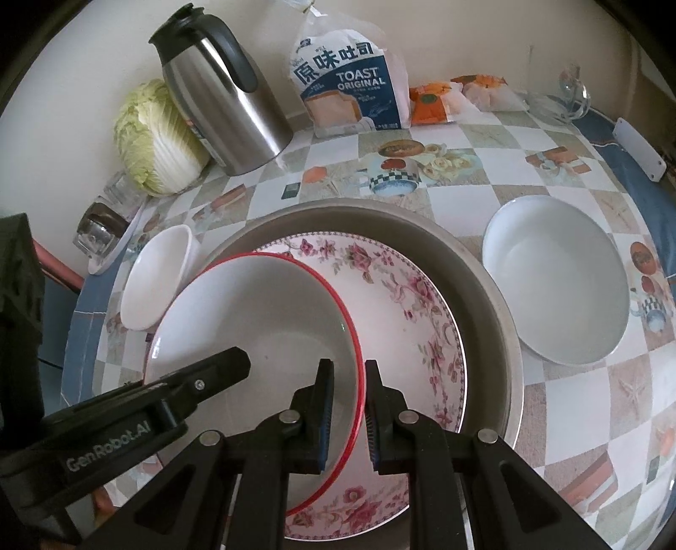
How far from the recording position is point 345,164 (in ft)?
0.878

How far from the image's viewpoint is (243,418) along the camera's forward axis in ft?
0.447

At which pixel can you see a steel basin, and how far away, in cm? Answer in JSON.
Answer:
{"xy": [477, 275], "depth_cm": 11.9}

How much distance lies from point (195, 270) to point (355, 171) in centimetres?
19.0

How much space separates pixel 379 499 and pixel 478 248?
0.187 meters

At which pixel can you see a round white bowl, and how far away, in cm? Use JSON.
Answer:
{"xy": [553, 279], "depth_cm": 13.8}

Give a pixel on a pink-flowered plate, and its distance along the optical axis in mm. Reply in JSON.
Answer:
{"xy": [406, 296], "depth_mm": 142}

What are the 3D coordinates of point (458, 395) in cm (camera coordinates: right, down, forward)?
(5.2, 4.3, 10.2)

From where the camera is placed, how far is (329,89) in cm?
22.9

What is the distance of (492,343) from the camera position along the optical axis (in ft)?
0.347

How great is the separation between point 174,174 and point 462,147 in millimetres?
412

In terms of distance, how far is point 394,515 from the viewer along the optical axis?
0.082 meters

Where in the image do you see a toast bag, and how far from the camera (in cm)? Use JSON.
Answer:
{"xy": [351, 89], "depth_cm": 22.6}

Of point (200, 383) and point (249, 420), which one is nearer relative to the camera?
point (200, 383)

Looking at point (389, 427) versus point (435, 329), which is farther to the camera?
point (435, 329)

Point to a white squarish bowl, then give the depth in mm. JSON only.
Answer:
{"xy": [156, 279], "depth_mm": 242}

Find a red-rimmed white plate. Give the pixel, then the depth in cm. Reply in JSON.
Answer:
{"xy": [261, 313], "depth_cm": 14.1}

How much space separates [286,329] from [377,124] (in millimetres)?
280

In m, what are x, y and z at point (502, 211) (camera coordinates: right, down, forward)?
(0.100, -0.054, 0.134)

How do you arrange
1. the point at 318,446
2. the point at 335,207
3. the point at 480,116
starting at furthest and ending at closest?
the point at 480,116, the point at 335,207, the point at 318,446

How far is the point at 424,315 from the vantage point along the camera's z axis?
132 millimetres

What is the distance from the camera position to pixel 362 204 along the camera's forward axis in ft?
0.527

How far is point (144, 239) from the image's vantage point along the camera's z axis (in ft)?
1.161
